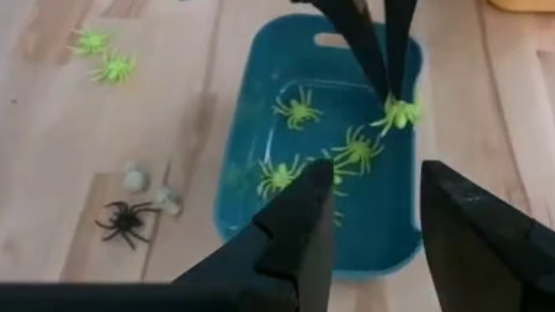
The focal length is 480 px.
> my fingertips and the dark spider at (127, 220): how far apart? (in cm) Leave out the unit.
22.3
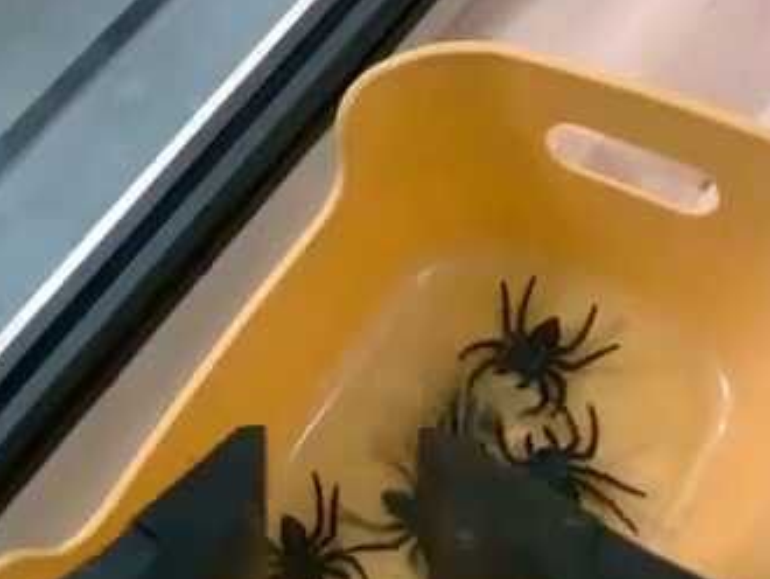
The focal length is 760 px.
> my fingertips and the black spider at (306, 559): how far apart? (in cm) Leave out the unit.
6.4
